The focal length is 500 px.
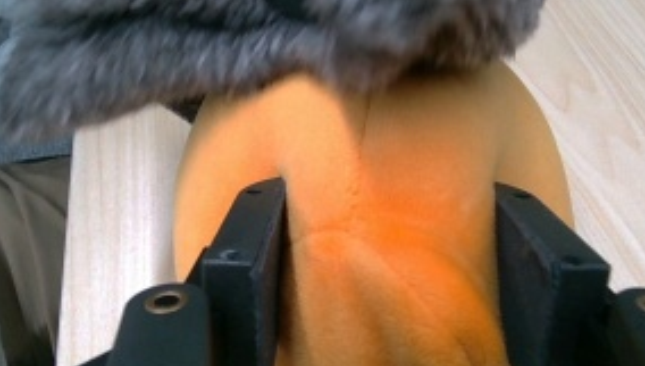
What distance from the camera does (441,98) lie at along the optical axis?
10.5 cm

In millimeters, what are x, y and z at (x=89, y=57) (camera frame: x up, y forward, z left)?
(28, 113, 53)

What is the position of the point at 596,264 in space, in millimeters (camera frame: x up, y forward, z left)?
(-11, 68, -38)

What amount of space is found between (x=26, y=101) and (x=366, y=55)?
80mm

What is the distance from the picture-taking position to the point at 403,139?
10.0 centimetres

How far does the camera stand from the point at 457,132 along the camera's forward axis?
0.340 feet

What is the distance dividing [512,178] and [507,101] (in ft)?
0.079

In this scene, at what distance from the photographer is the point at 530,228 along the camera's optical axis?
7.8 centimetres

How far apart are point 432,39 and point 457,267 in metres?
0.044

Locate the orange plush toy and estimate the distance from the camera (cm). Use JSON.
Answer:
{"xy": [387, 285], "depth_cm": 7.6}

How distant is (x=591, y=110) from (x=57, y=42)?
23.5 cm

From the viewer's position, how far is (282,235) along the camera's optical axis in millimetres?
86

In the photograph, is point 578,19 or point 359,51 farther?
point 578,19

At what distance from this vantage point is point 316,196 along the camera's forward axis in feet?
0.275

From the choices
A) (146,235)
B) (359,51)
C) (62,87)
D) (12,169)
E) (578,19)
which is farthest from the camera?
(12,169)

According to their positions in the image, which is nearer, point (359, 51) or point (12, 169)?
point (359, 51)

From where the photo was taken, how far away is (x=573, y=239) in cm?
7.5

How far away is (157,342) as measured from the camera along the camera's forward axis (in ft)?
0.192
